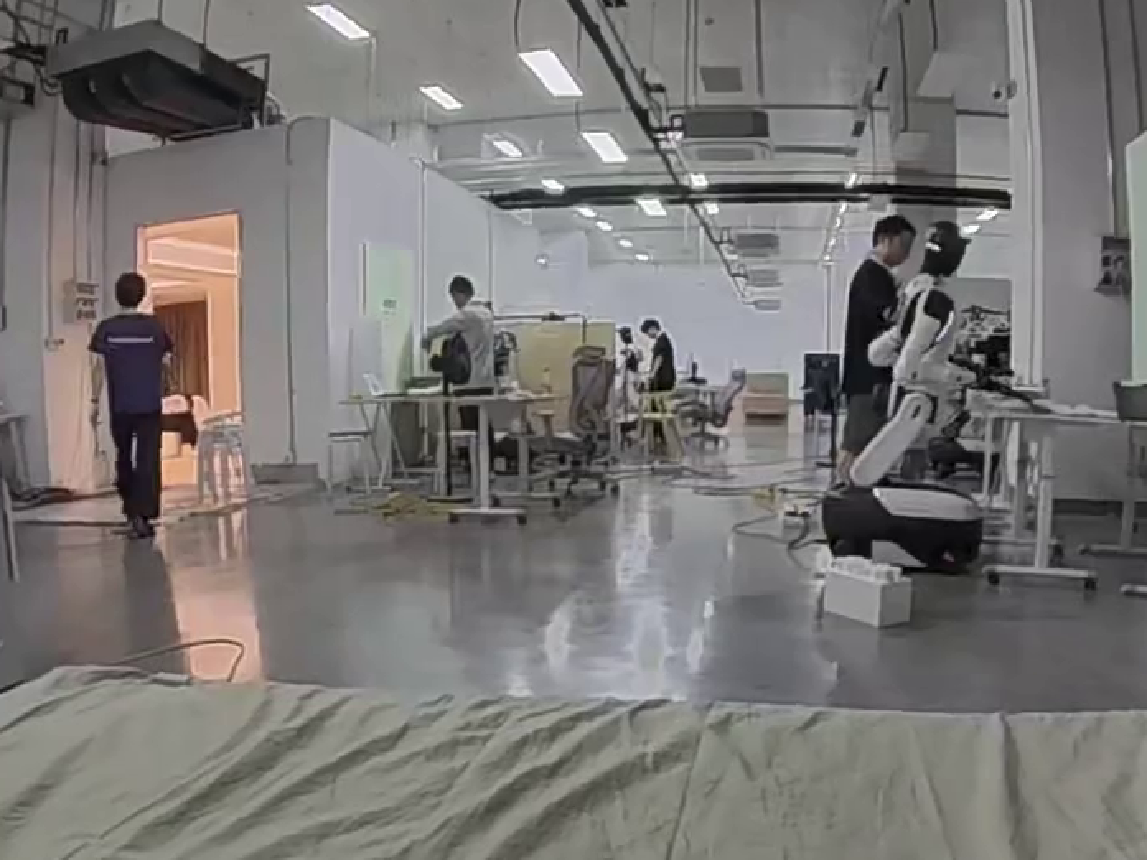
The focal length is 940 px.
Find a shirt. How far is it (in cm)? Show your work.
Pixel: (874, 290)
Edges: (859, 393), (879, 261)
Apparent span = √((879 − 859)² + (393 − 261)²) = 134 px
Physical span ≈ 64.4 cm
Depth = focal length × physical span ÷ apparent span = 940 × 64.4 ÷ 134 = 451.8 cm
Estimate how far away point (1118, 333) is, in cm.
521.3
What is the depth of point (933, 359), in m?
3.837
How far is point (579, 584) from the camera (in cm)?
401.9
